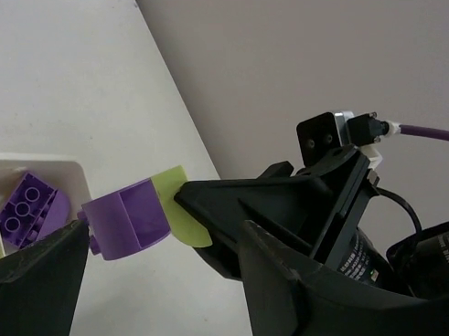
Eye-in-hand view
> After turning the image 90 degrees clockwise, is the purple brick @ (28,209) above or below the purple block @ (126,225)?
above
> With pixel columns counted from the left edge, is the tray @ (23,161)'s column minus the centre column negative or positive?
negative
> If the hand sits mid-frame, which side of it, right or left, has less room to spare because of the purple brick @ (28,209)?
left
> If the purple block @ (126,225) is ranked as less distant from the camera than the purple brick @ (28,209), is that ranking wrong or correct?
correct
